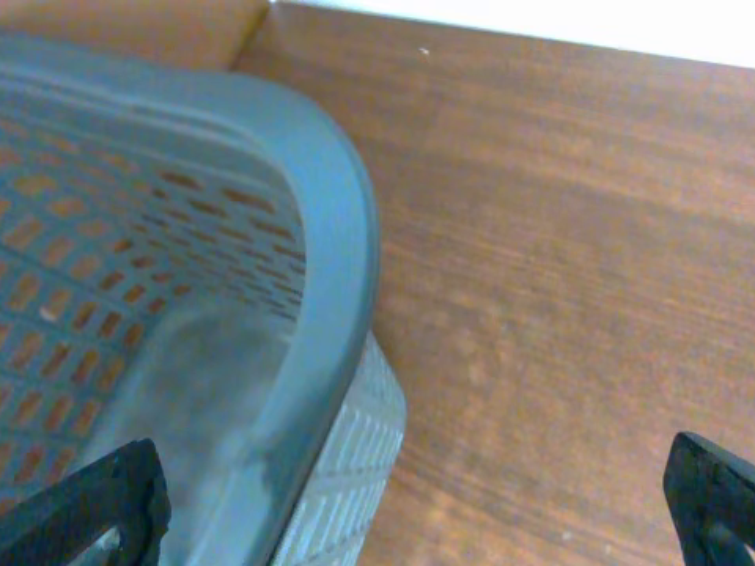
delta to the grey perforated plastic basket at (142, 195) (gripper frame) (mm; count right and up and forward as positive):
-138, 0, 177
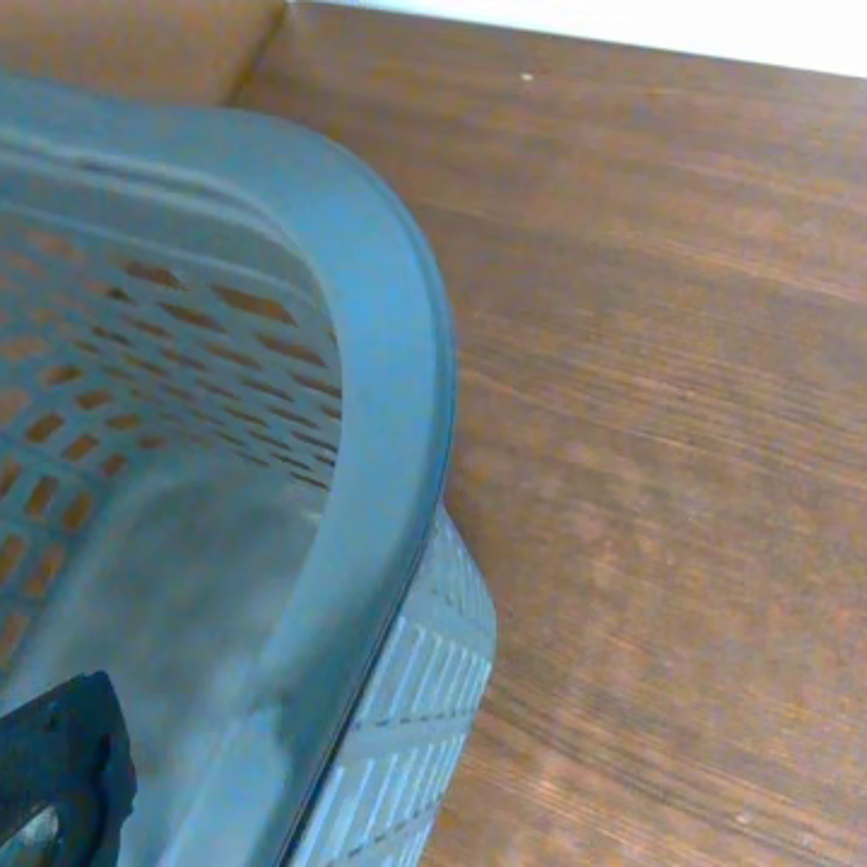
delta to the grey perforated plastic basket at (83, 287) (gripper frame) (mm; use signs: + is right and up and forward):
-137, 6, 170
